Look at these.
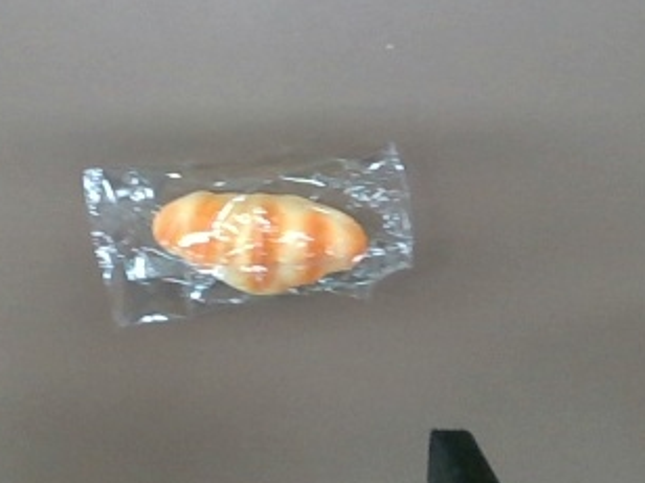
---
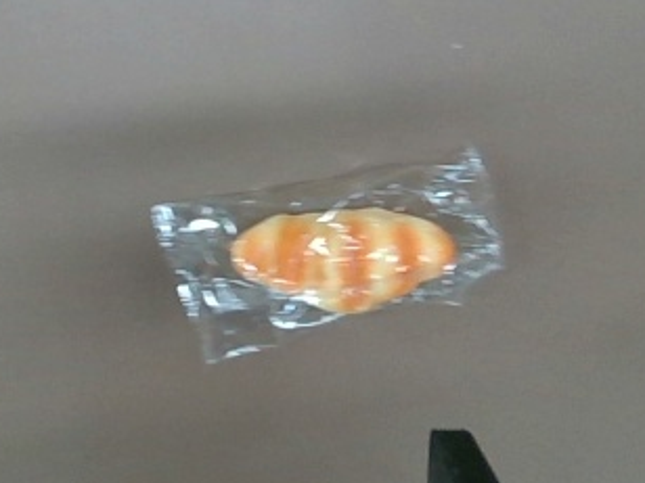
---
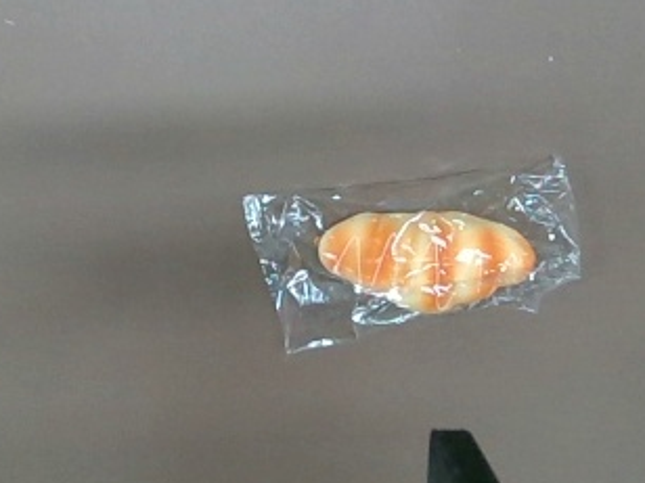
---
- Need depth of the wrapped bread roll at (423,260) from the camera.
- ~48.2 cm
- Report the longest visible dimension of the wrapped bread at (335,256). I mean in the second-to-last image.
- ~19.9 cm
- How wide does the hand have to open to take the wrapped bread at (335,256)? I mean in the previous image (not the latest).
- ~8.1 cm
